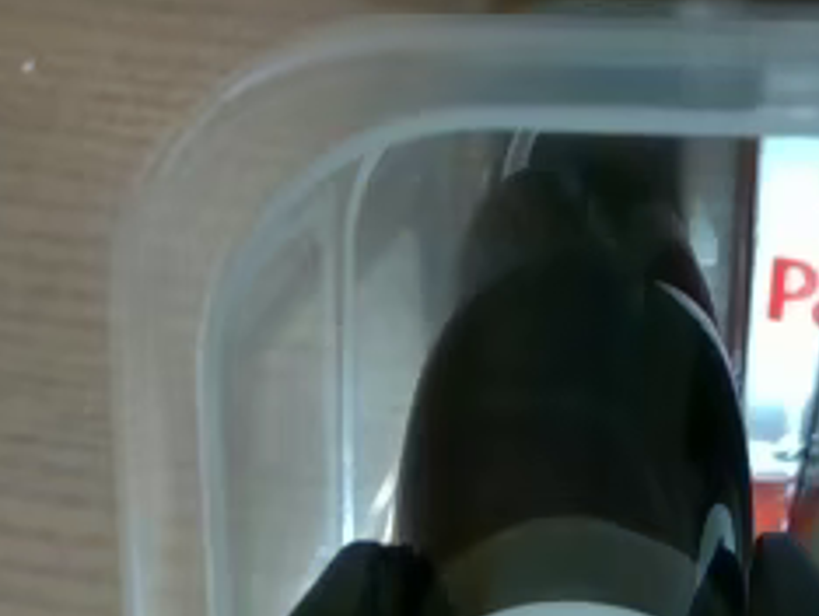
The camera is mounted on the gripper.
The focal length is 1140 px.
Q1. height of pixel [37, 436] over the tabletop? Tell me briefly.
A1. Pixel [37, 436] is 0.0 cm above the tabletop.

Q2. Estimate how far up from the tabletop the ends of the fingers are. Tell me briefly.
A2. To bring its tips level with the tabletop, the hand must descend 8.5 cm.

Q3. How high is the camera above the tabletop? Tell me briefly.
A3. The camera is 16.6 cm above the tabletop.

